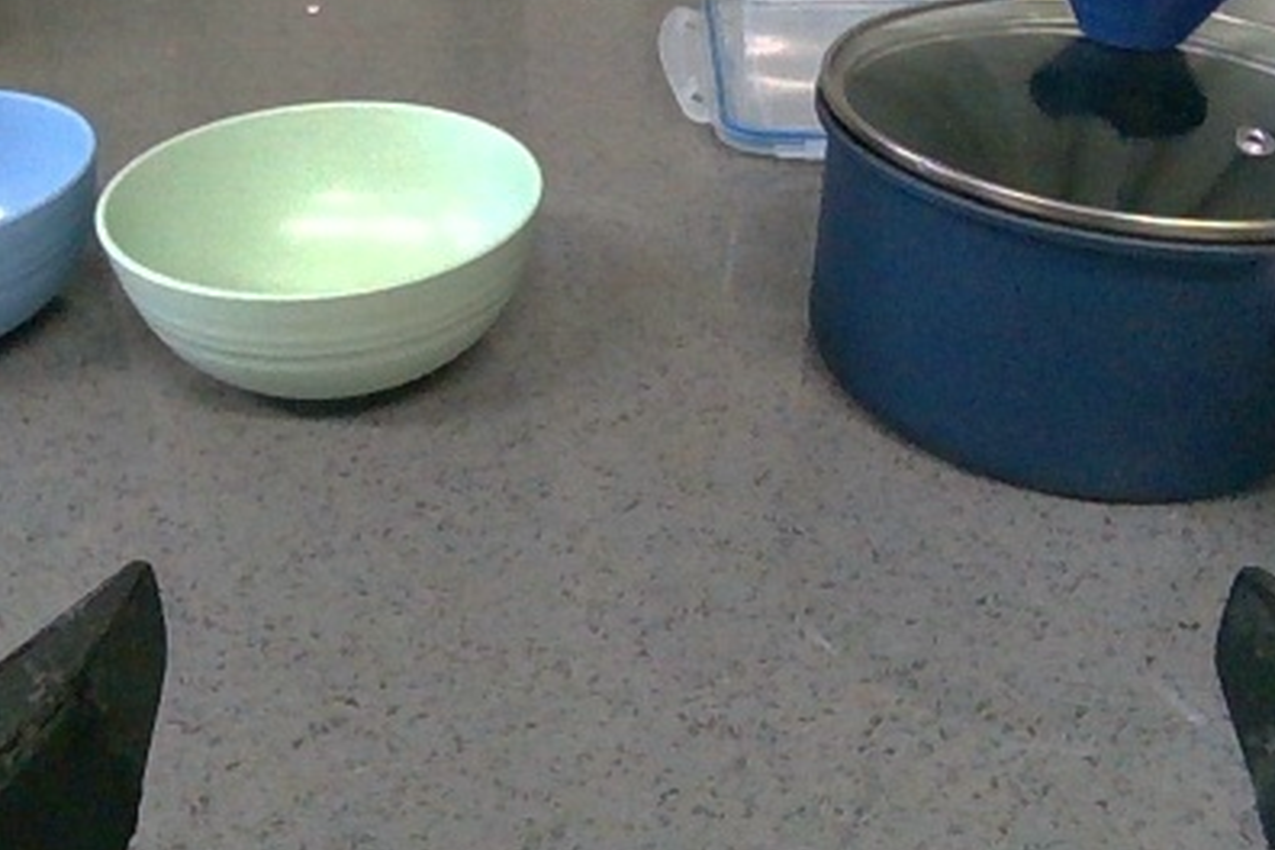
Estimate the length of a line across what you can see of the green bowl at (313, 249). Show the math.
Physical size ≈ 12.2 cm
Edge pixels: (107, 251), (526, 251)
Apparent size = 526 - 107 = 419 px
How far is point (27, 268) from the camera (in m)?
0.386
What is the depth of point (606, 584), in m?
0.320
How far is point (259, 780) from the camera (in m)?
0.270
